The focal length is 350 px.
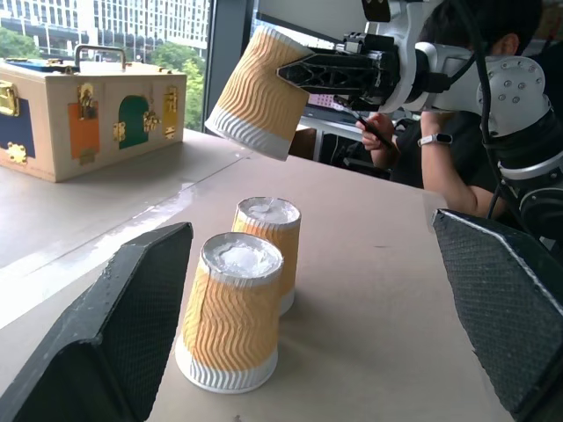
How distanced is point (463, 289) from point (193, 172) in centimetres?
52.5

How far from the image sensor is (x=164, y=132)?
0.644m

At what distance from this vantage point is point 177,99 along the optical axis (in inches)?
25.47

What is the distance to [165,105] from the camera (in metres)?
0.619

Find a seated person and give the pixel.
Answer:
[457, 131]

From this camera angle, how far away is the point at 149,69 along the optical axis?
0.599 metres

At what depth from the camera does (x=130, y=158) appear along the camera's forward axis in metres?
0.574

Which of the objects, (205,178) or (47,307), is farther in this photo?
(205,178)

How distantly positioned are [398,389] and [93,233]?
1.060 ft

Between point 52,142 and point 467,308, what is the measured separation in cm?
49.9

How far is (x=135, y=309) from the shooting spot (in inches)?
2.60

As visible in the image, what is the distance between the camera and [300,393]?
9.12 inches

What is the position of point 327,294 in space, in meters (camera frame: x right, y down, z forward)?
(0.043, 0.078, 0.338)

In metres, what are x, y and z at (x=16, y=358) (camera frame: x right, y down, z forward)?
(-0.169, 0.092, 0.218)

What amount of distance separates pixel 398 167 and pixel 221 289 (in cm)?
91.0

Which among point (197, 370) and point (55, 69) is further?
point (55, 69)

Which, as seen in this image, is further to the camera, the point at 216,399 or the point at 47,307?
the point at 47,307

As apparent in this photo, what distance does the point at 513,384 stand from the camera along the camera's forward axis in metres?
0.067
